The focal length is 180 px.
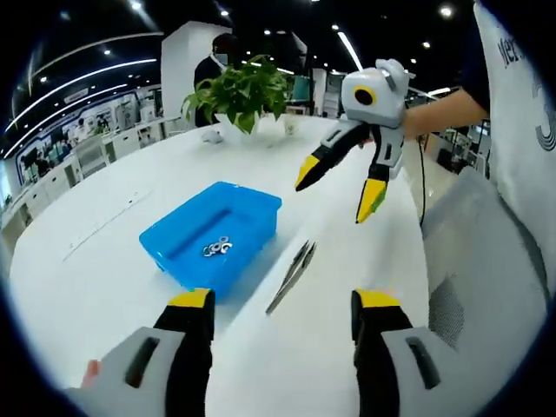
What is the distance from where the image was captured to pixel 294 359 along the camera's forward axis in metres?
0.13

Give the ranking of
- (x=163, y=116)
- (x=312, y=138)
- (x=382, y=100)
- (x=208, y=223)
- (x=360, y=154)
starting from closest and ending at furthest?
(x=382, y=100) → (x=208, y=223) → (x=360, y=154) → (x=312, y=138) → (x=163, y=116)

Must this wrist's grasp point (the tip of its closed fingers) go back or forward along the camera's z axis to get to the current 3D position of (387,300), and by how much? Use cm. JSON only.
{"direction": "back", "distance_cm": 3.3}

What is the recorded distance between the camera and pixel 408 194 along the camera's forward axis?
0.40 m

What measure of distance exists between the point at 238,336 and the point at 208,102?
2.098ft

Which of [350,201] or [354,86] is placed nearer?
[354,86]

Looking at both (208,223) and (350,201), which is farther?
(350,201)

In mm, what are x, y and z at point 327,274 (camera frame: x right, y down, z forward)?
(58, 82, 214)

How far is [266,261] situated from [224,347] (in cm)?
12.2

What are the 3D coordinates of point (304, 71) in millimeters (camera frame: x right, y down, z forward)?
(249, -1478, 1556)

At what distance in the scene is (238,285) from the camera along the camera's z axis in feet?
0.65

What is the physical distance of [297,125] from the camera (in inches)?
29.90

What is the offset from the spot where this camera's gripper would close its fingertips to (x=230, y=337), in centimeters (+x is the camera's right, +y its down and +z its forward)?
(-5.4, 6.8, 2.8)

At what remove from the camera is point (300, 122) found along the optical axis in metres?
1.19

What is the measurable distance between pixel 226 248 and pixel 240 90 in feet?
1.51

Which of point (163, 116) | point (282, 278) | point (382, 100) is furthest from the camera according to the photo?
point (163, 116)

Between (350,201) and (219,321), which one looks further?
(350,201)

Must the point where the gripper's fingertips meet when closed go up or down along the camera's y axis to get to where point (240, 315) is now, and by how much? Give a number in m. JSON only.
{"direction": "down", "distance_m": 0.054}

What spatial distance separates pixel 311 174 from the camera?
225 millimetres

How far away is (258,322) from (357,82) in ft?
0.91

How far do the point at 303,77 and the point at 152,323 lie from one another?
1.94m

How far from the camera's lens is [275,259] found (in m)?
0.23

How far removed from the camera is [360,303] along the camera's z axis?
0.09 m

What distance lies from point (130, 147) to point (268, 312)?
2.66 meters

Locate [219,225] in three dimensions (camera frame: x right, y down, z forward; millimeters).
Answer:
(-99, 26, 280)

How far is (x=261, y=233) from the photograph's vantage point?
0.23 meters

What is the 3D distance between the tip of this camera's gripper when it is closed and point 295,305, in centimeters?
8.1
